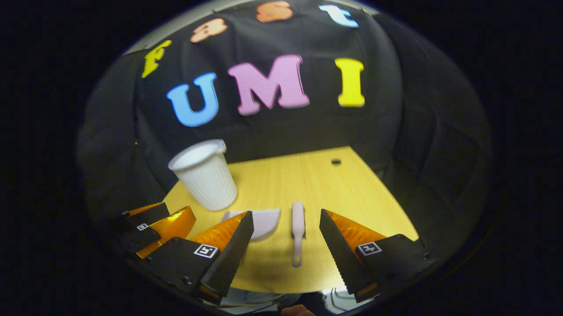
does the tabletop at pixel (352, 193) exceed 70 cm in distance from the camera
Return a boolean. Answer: false
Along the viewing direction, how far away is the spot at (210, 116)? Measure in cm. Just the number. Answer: 42.9
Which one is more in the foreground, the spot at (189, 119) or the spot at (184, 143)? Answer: spot at (189, 119)
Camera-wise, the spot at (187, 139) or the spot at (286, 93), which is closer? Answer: spot at (286, 93)
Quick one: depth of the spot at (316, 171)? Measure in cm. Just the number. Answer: 43.3
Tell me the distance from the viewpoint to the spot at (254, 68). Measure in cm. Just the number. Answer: 33.6
